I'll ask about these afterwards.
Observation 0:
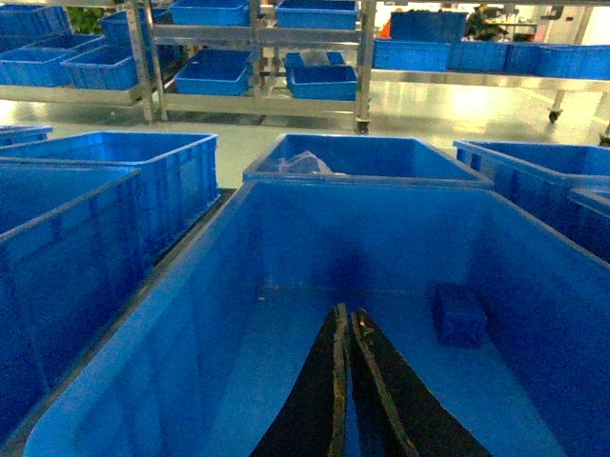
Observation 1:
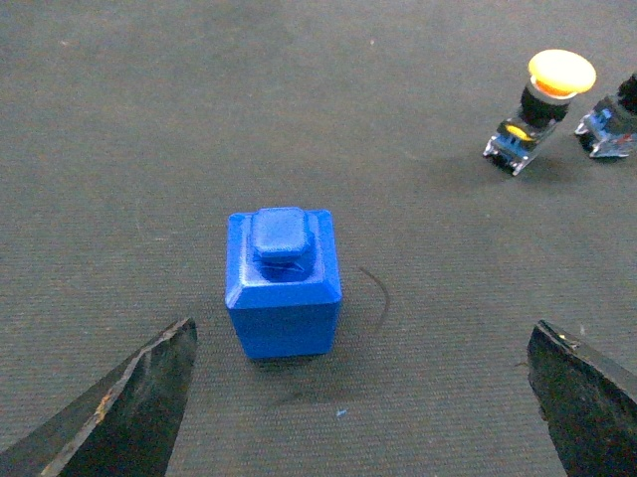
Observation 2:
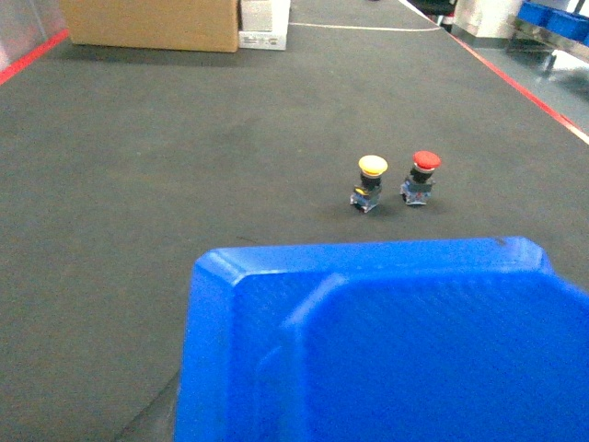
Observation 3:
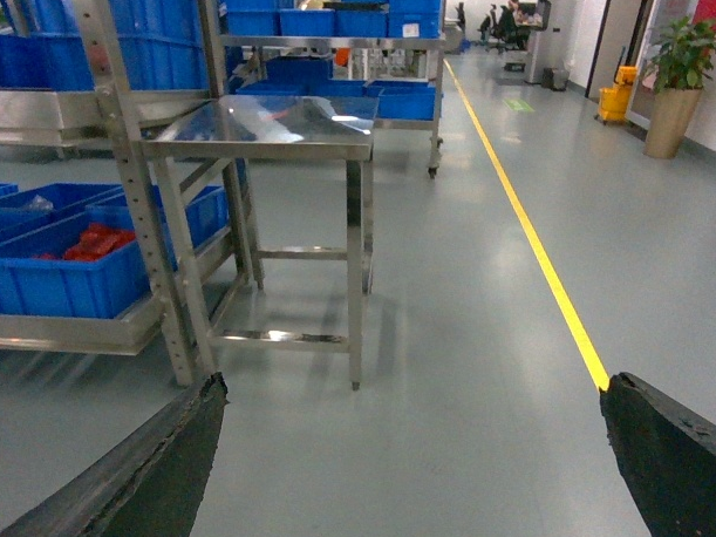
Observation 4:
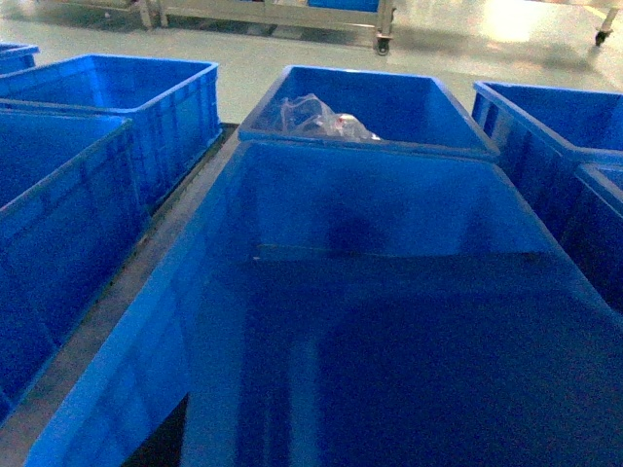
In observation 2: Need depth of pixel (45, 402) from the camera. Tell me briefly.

Close to 0.338 m.

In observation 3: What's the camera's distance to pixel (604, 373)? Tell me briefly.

Roughly 1.567 m.

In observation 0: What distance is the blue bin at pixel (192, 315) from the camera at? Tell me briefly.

Estimated at 0.261 m.

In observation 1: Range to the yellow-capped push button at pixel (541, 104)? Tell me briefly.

0.259 m.

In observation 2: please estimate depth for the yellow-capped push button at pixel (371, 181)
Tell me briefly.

Roughly 0.529 m from the viewpoint.

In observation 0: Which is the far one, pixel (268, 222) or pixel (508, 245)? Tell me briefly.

Pixel (268, 222).

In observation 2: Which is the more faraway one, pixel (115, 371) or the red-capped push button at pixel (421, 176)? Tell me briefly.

The red-capped push button at pixel (421, 176).

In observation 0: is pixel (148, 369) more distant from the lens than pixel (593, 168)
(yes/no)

no

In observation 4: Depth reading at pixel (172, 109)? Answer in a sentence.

Its depth is about 0.694 m.

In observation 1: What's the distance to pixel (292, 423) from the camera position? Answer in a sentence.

I'd say 0.199 m.

